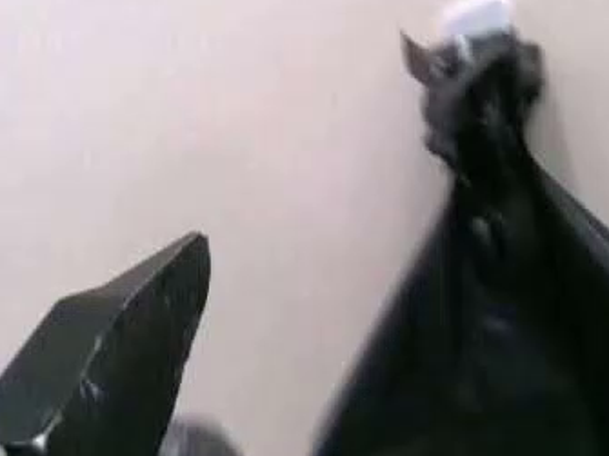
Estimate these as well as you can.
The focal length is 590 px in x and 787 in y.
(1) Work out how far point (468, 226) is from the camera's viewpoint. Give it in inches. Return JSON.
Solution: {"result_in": 15}
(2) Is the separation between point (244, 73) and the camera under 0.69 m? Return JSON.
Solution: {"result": true}
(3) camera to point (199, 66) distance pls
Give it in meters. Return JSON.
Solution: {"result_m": 0.53}
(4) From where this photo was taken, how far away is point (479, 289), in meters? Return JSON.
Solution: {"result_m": 0.37}
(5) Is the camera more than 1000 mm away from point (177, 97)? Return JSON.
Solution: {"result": false}
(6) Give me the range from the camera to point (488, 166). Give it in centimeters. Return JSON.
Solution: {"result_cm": 36}
